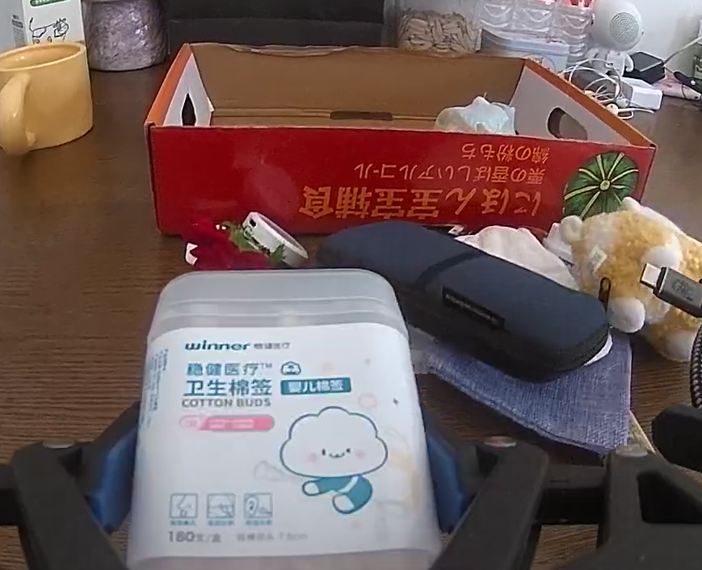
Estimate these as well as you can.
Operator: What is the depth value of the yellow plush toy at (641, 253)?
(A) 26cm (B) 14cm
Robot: (A) 26cm
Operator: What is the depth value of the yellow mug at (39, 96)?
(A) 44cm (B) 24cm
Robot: (A) 44cm
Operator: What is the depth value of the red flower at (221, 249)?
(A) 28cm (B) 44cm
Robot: (A) 28cm
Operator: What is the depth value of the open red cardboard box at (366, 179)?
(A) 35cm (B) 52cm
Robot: (A) 35cm
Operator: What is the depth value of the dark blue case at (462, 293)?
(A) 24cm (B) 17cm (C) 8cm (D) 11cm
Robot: (A) 24cm
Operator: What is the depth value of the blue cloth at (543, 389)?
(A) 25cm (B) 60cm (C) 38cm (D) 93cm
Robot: (A) 25cm
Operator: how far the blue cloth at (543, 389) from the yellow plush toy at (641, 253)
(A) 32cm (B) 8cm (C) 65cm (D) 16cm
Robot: (B) 8cm
